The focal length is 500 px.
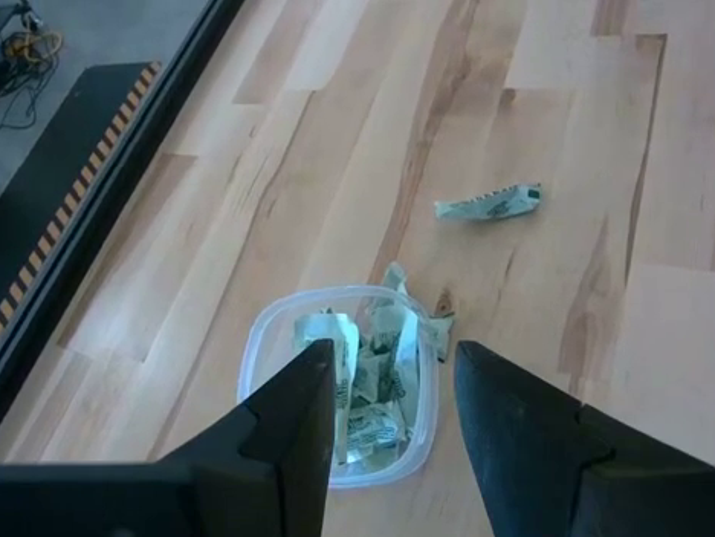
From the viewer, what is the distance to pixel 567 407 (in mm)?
74

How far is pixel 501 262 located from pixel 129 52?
98.05 inches

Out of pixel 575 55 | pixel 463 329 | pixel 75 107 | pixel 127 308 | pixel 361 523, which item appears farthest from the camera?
pixel 75 107

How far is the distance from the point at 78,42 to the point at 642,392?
298.2cm

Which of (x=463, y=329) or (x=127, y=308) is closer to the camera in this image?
(x=463, y=329)

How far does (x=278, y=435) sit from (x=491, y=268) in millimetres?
216

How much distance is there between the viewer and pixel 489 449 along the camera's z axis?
0.085 meters

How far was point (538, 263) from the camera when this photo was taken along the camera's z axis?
0.841ft

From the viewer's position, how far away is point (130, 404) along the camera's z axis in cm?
30.2

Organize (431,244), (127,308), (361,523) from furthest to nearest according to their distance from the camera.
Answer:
(127,308), (431,244), (361,523)

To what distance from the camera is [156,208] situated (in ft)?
1.239

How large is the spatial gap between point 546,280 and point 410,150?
0.123 metres

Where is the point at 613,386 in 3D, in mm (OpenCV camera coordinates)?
(113, 52, 219)

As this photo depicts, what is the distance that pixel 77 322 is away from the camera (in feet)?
1.154

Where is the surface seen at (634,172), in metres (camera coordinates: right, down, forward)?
(0.146, -0.051, 0.262)

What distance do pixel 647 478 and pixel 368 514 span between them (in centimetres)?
20.5

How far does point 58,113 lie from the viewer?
2184mm

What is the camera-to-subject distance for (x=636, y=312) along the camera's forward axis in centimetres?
22.9

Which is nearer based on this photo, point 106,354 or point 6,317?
point 106,354

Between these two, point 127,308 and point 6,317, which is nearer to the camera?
point 127,308

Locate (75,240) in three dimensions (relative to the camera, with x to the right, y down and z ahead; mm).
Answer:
(-212, -21, 367)

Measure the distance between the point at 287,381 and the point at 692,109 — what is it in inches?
11.24

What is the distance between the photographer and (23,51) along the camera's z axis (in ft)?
8.358
